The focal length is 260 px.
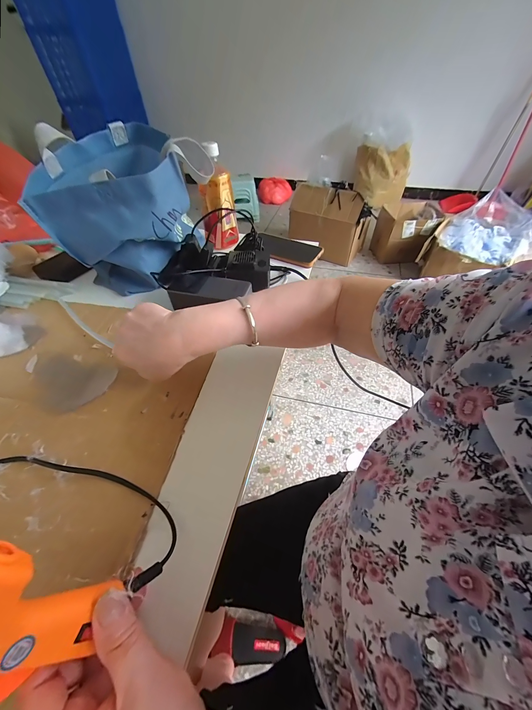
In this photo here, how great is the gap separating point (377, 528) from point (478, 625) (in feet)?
0.219

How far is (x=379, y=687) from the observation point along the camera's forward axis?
16.7 centimetres

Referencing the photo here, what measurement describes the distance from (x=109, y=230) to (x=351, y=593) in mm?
512

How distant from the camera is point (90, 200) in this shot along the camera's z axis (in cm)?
35.2

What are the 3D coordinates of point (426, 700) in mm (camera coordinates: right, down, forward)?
(92, 200, 150)

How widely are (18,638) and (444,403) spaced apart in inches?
11.21

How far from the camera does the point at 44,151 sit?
14.41 inches

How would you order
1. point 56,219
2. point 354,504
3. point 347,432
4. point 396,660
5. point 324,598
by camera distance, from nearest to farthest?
point 396,660 < point 354,504 < point 324,598 < point 56,219 < point 347,432

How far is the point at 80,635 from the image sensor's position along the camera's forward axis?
0.157m

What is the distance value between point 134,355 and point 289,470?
908 millimetres

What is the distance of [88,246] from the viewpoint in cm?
40.0

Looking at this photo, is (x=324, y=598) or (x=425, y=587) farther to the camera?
(x=324, y=598)

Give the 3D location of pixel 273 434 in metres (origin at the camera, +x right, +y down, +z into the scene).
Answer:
(0.033, 0.345, 1.127)

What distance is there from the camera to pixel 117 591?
16.4cm

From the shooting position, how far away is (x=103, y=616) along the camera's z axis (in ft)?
0.509

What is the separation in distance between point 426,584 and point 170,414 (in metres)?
0.280

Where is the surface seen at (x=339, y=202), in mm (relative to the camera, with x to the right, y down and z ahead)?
(518, -1079, 1835)

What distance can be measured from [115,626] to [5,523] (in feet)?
0.603

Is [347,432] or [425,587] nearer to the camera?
[425,587]

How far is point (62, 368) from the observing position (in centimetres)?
36.9

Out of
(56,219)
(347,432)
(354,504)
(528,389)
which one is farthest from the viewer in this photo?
(347,432)

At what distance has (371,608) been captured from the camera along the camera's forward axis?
18.6 centimetres

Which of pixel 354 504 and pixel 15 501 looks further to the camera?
pixel 15 501
